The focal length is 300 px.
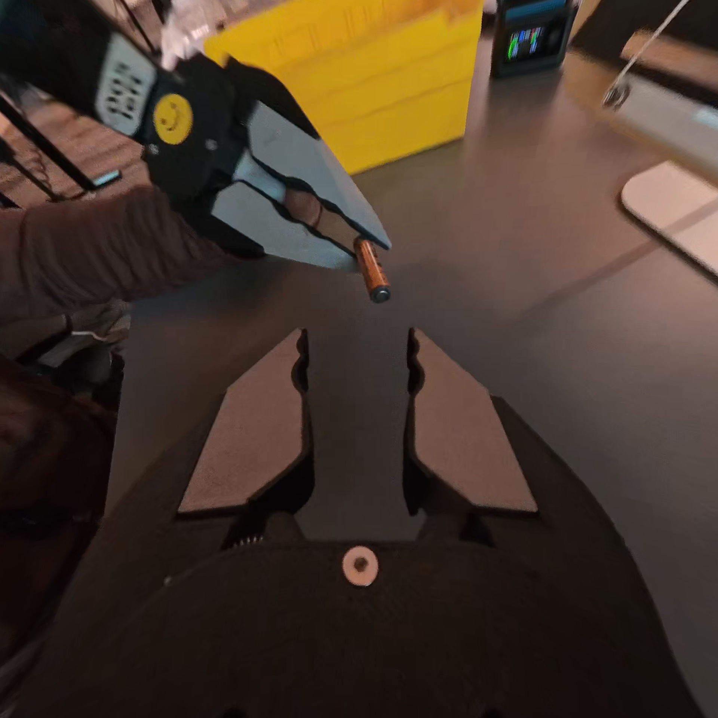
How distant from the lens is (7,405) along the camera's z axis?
300 millimetres

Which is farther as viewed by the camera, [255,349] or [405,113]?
[405,113]

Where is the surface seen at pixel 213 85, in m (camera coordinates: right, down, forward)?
(-0.078, -0.147, 0.162)

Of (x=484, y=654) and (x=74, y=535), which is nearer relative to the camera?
(x=484, y=654)

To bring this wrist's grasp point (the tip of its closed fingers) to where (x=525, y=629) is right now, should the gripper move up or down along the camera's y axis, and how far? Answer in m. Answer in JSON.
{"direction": "down", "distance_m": 0.053}

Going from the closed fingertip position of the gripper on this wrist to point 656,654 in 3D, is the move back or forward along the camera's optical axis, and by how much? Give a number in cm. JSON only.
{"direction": "back", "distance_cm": 10.9}

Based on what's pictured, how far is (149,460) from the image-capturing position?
236 mm

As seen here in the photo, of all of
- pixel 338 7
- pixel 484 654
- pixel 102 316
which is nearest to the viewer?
pixel 484 654

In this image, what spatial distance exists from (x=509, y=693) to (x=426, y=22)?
0.368m

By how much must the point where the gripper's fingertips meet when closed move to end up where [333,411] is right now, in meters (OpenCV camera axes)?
(-0.018, 0.052, 0.064)

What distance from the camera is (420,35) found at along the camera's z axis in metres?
0.244

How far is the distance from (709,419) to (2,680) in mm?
574

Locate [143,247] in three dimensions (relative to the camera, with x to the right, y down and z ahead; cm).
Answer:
(-20.5, -10.6, 28.6)

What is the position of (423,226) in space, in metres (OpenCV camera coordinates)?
(0.059, -0.123, 0.279)

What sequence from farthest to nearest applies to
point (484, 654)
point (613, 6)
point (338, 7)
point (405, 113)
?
point (338, 7) > point (405, 113) > point (613, 6) > point (484, 654)

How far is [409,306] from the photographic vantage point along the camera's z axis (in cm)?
24.2

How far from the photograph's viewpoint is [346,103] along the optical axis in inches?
10.98

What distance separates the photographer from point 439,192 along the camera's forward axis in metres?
0.294

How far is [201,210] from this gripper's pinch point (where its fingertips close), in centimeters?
12.2

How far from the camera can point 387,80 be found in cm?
26.9

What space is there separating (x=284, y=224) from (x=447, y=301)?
5.28 inches

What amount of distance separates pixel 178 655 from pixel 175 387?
0.858ft

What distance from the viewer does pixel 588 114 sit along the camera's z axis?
0.291 meters

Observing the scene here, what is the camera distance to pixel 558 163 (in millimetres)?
273

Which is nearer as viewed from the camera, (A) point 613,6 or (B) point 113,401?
(A) point 613,6

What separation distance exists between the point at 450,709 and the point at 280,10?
56.6 centimetres
